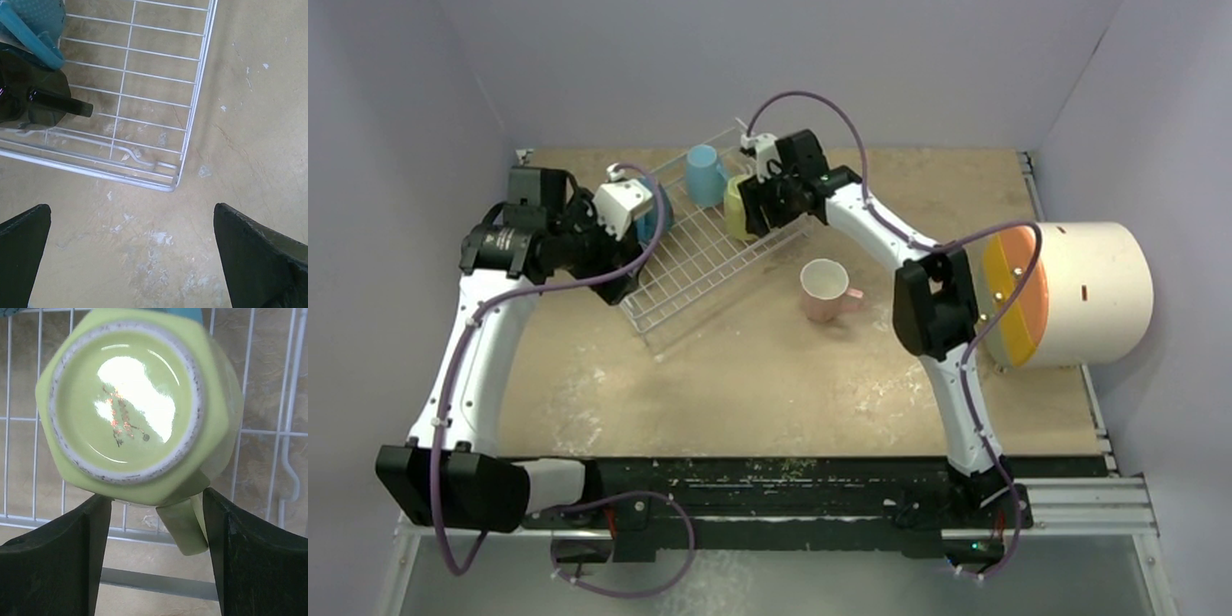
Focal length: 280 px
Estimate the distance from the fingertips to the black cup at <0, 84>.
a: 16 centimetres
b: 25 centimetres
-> a
